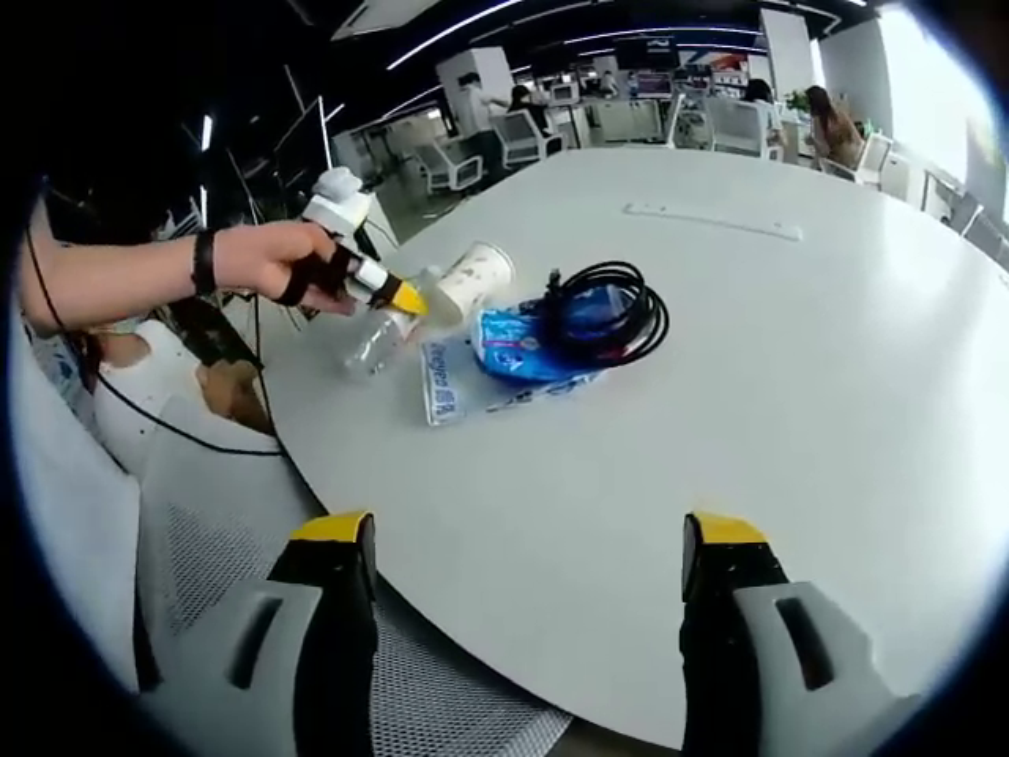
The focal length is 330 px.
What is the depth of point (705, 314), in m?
0.279
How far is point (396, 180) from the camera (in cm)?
411.3
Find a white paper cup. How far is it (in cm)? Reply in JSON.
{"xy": [484, 268], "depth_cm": 34.9}
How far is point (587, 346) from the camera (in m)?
0.253
